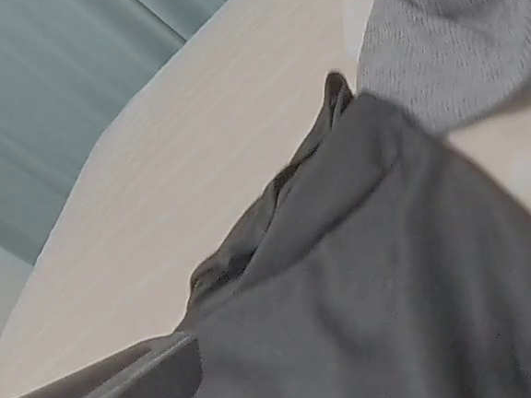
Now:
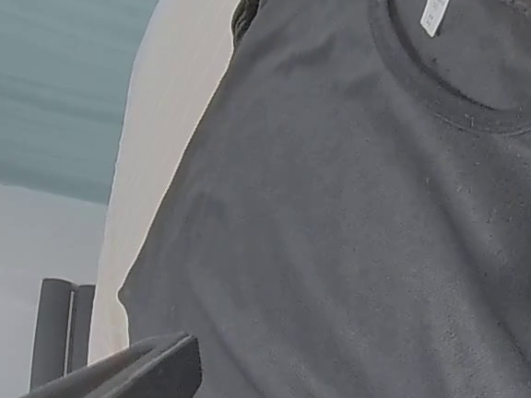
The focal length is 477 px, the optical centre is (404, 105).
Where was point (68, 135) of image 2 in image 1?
[10, 182]
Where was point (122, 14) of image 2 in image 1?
[102, 81]
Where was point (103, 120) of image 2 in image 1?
[51, 179]
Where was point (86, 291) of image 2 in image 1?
out of view
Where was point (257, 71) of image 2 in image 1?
out of view
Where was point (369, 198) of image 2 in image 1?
out of view
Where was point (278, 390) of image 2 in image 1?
out of view
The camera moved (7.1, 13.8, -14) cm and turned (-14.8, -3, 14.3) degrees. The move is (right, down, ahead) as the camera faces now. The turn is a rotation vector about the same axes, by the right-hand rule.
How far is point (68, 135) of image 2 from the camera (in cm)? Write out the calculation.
Same point in image 1: (10, 182)
Lens distortion: too large to triangulate
Estimated depth ≈ 207.2 cm
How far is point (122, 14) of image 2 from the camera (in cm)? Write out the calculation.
Same point in image 1: (102, 81)
Lens distortion: too large to triangulate
Estimated depth ≈ 175.5 cm
